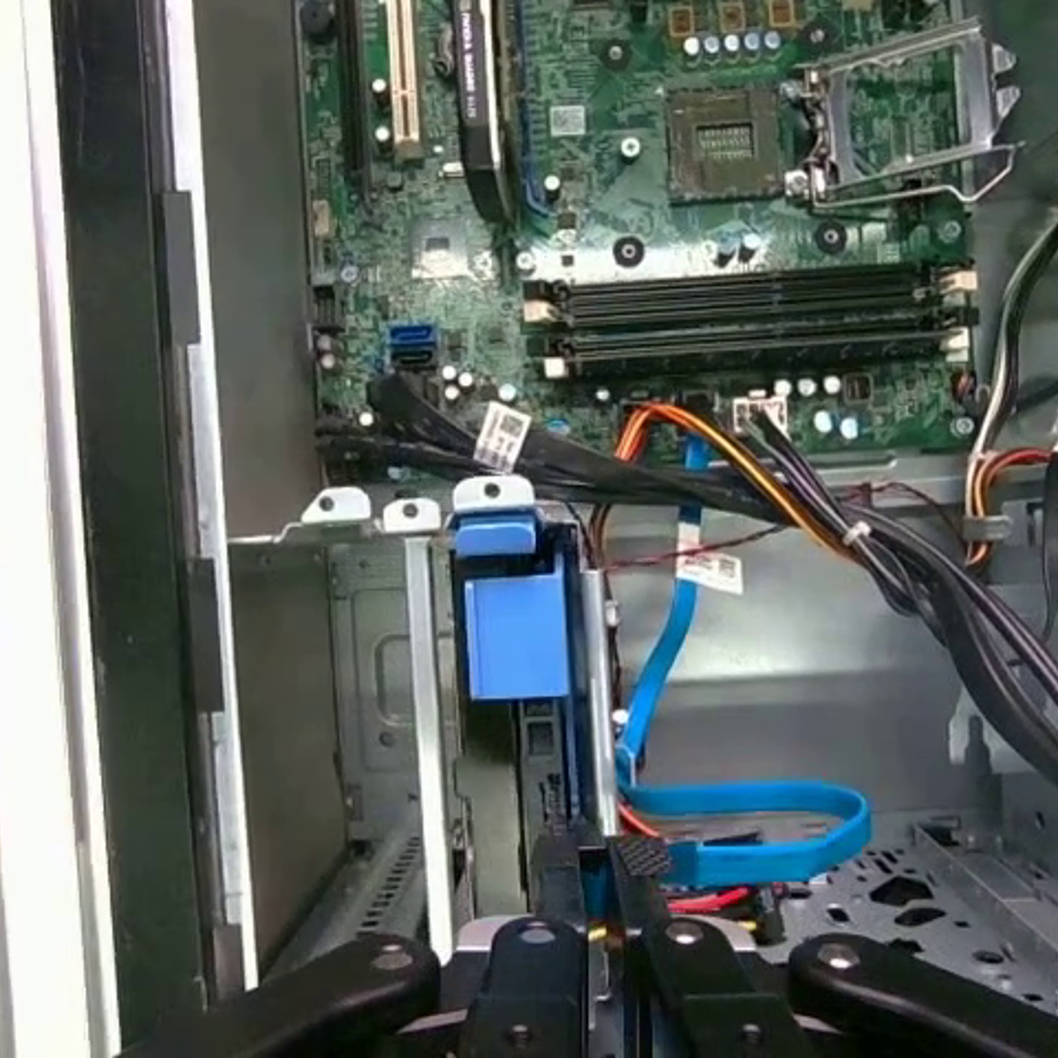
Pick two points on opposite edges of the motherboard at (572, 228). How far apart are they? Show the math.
Actual span ~ 24.5 cm
Edge pixels: (311, 228), (966, 228)
Span in the image = 966 - 311 = 655 px
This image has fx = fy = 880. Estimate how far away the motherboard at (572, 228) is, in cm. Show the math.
Distance = focal length * actual span / span in the image = 880 * 24.5 / 655 = 32.9 cm
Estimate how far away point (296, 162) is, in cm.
32.5
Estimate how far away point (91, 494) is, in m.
0.176
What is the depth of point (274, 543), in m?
0.197
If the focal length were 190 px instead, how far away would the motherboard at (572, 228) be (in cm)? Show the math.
Distance = focal length * actual span / span in the image = 190 * 24.5 / 655 = 7.1 cm
